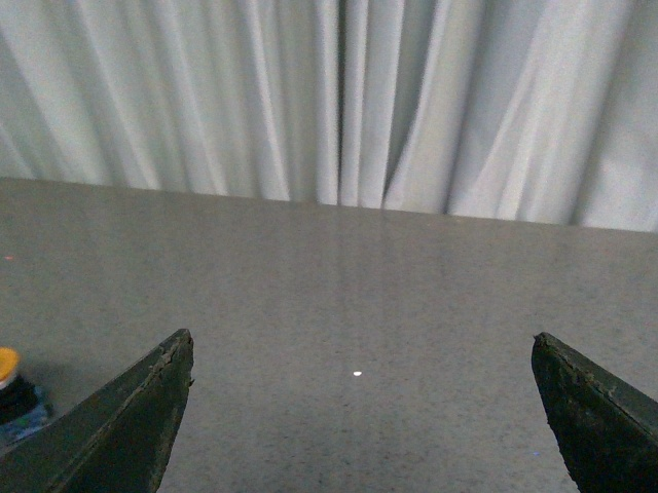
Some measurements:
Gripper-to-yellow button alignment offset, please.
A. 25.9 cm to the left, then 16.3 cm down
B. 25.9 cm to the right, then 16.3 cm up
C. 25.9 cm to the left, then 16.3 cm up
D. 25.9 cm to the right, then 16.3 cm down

A

